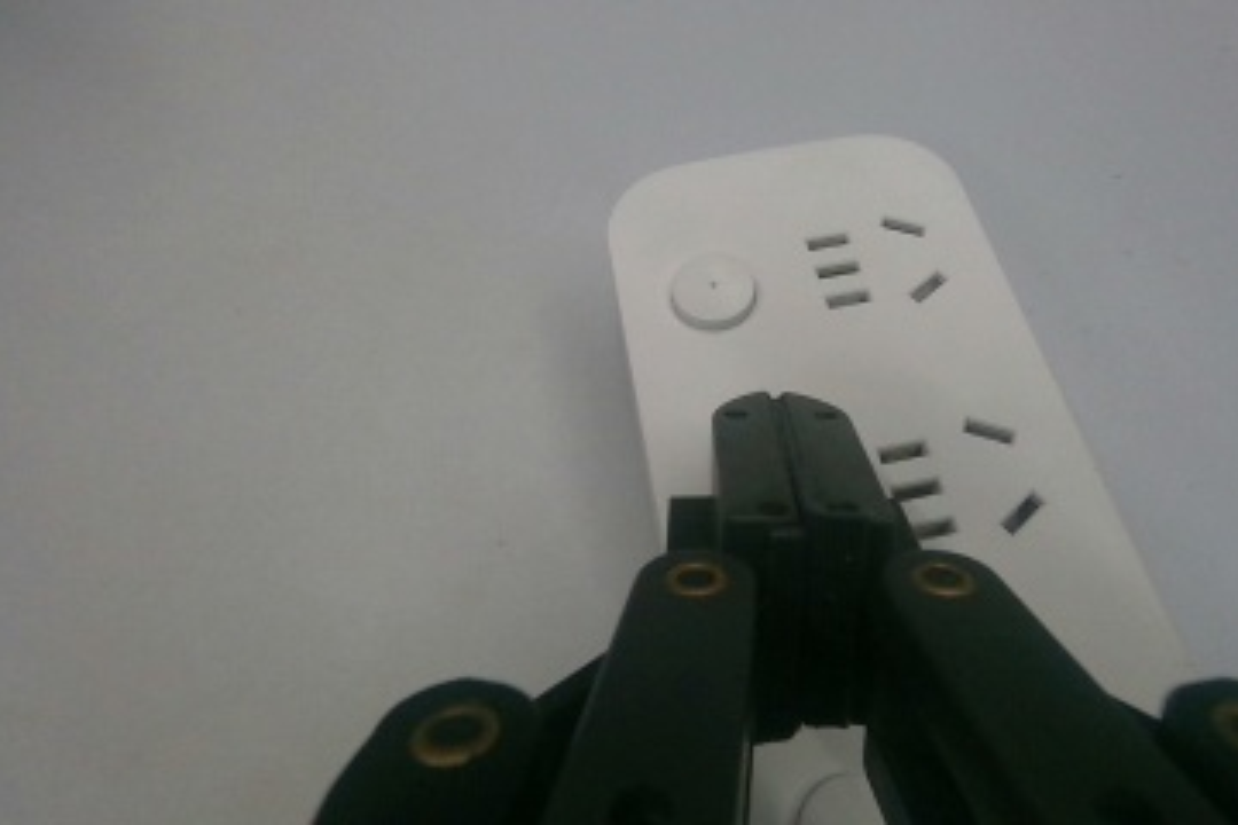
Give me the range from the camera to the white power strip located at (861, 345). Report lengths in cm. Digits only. 12.4
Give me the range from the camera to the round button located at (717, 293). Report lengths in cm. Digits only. 12.8
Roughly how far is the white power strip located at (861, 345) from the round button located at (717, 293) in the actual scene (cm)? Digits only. 2.6
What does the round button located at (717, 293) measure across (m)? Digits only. 0.014
